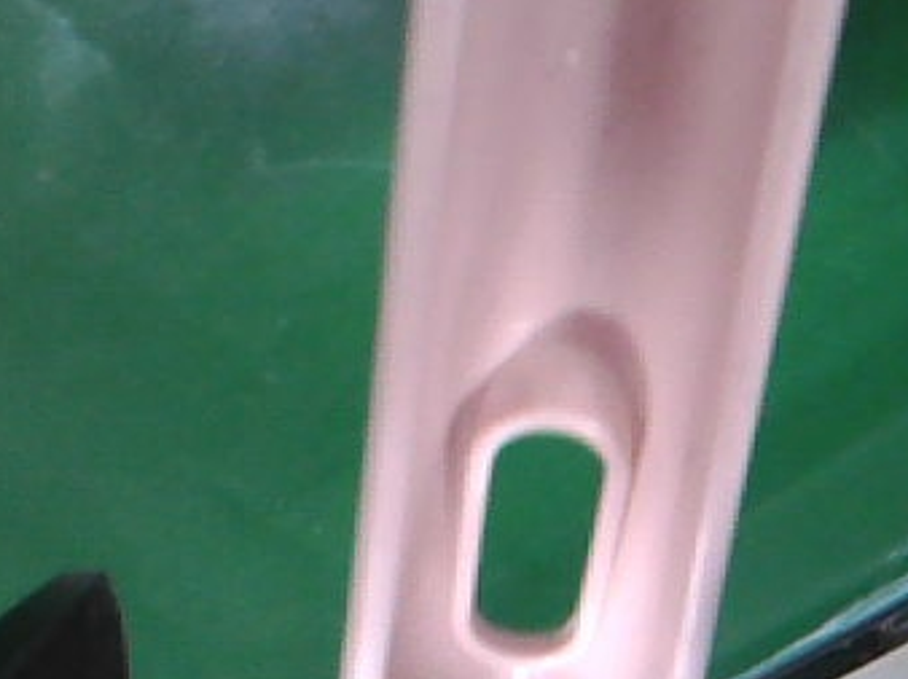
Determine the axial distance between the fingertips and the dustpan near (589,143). I'd say 32 millimetres.
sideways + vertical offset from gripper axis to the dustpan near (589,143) It's 4 millimetres to the right and 40 millimetres up in the gripper's frame.
